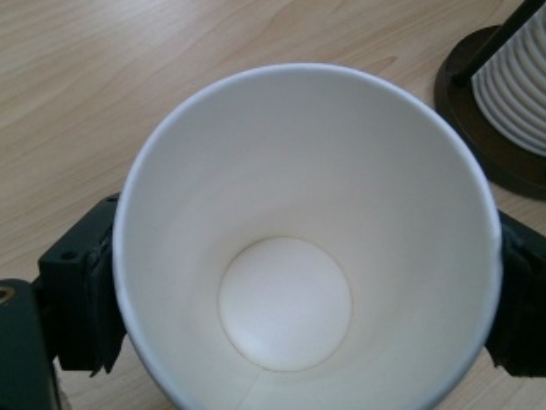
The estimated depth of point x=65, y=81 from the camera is 7.3 inches.
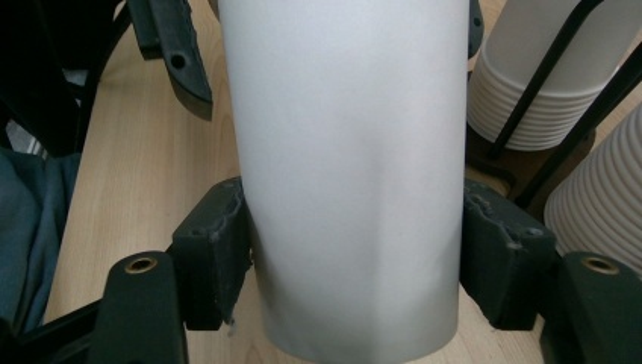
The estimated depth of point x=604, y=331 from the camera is 1.9 inches.
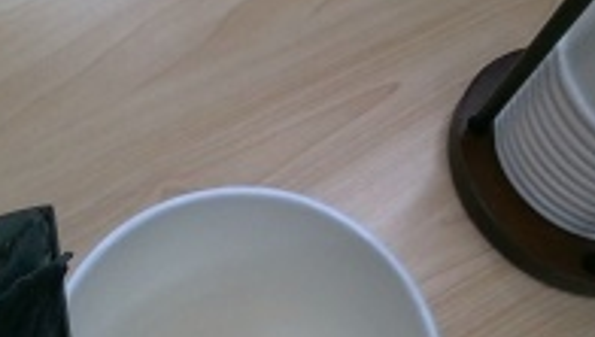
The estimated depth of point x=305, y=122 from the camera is 10.0 inches.
